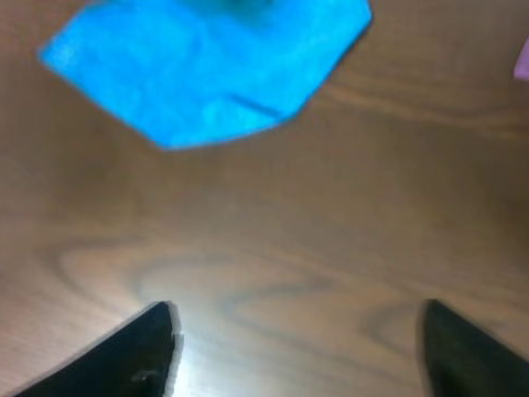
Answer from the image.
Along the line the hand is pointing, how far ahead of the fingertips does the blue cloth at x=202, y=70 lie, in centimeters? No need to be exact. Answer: 35 cm
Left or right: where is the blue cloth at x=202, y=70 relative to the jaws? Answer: Left
